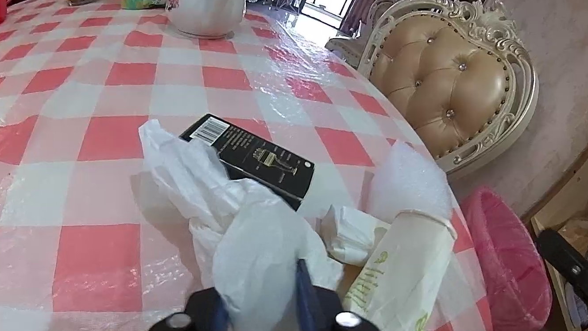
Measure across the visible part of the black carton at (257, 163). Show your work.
True size: about 8.5 cm
Edges: (187, 129), (309, 189)
Size in the image = sqrt((309 - 187)^2 + (189 - 129)^2) = 136 px
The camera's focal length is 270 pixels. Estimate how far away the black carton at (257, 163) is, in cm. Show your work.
Distance = focal length * true size / size in the image = 270 * 8.5 / 136 = 16.9 cm
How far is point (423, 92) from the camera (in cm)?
53.7
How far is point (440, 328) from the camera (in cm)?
16.9
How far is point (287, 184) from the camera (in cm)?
15.9
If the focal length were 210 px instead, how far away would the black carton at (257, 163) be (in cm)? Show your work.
Distance = focal length * true size / size in the image = 210 * 8.5 / 136 = 13.1 cm
